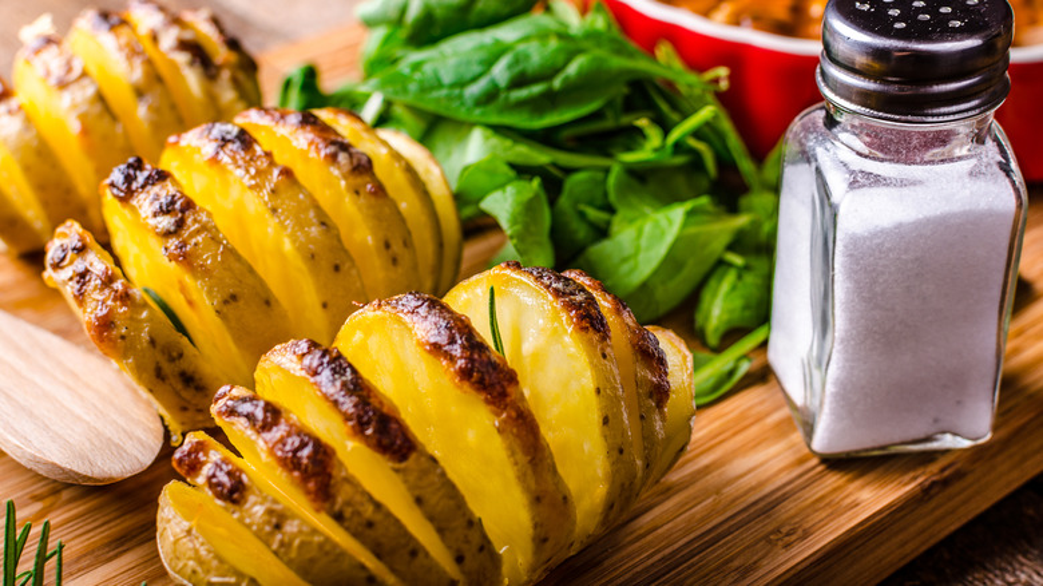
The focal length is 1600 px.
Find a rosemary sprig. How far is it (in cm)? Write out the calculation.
Pixel: (495, 323)
Edge pixels: (490, 286), (500, 355)
Size in the image = √((500 - 490)² + (355 - 286)²) = 70 px
Physical size ≈ 1.2 cm
Depth = focal length · physical size / size in the image = 1600 · 1.2 / 70 = 27.4 cm
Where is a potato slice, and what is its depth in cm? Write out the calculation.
Pixel: (563, 380)
Edge pixels: (510, 262), (622, 511)
Size in the image = √((622 - 510)² + (511 - 262)²) = 273 px
Physical size ≈ 4.8 cm
Depth = focal length · physical size / size in the image = 1600 · 4.8 / 273 = 28.1 cm
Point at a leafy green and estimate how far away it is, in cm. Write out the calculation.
Pixel: (522, 72)
Edge pixels: (367, 80), (696, 75)
Size in the image = √((696 - 367)² + (80 - 75)²) = 329 px
Physical size ≈ 8.0 cm
Depth = focal length · physical size / size in the image = 1600 · 8.0 / 329 = 38.9 cm
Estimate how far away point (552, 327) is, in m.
0.284
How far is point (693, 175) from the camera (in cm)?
40.9
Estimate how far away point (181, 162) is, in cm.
33.6
